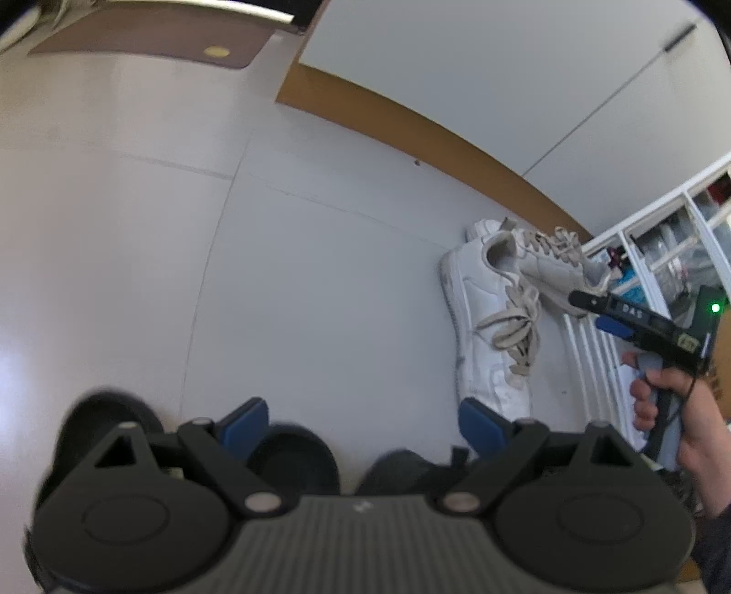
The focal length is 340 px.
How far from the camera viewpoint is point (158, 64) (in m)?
0.393

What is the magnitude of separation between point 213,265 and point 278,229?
0.303 ft

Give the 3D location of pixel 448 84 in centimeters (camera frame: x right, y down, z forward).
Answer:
(13.4, -37.4, 44.8)

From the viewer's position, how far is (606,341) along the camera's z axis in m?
0.687

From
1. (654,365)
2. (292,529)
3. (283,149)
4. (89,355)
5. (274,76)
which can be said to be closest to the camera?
(292,529)

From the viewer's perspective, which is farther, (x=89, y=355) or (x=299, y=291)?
(x=299, y=291)

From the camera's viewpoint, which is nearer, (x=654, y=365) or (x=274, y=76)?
(x=654, y=365)

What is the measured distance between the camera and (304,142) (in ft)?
1.521

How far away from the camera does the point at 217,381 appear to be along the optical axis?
0.272 meters

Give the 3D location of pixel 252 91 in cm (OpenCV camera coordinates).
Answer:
(-19.8, -38.2, 46.7)

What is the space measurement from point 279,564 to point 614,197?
881 mm

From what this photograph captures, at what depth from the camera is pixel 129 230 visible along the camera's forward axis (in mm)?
279

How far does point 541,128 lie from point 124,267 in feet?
2.204

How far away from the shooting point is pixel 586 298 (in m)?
0.324

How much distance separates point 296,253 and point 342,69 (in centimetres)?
32.5

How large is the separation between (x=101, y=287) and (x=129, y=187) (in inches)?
5.13

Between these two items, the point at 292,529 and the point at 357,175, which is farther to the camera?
the point at 357,175

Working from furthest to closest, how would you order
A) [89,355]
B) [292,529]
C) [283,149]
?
[283,149]
[89,355]
[292,529]

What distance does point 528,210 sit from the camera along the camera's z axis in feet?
2.358

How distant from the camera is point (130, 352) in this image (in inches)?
9.45

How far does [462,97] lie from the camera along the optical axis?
0.467 m

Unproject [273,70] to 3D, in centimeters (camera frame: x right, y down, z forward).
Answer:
(-18.6, -48.4, 52.7)

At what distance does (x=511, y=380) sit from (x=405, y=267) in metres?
0.204
